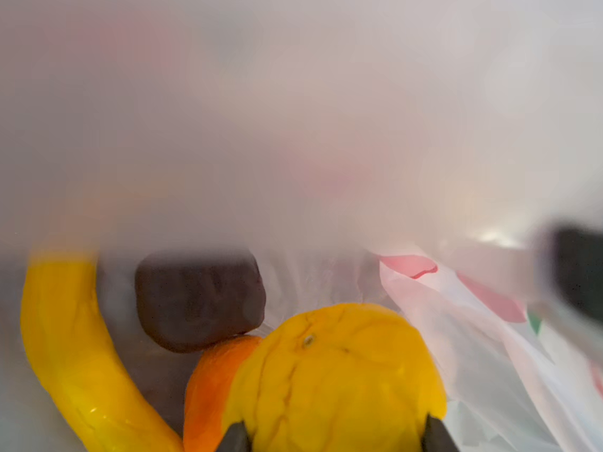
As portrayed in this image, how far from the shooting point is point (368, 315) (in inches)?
3.86

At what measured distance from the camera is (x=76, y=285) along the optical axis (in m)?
0.16

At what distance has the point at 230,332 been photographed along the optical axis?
0.17 m

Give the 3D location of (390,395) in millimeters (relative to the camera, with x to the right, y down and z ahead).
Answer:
(21, 37, 81)

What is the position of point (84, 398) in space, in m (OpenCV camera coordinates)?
(-0.087, 0.065, 0.149)

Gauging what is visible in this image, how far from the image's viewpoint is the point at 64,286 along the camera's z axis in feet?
0.52

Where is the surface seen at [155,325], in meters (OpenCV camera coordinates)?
(-0.064, 0.042, 0.163)

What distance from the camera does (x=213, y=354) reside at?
0.575ft

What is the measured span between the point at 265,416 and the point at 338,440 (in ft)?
0.06

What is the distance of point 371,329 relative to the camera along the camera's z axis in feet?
0.31

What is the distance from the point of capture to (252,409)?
8.8cm

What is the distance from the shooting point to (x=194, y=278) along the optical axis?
0.17m

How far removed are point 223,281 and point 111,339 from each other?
0.07 meters

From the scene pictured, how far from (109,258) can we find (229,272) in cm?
7.0

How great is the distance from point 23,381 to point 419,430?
0.17 m

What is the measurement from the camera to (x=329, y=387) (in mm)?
83

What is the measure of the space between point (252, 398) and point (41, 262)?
0.12 metres
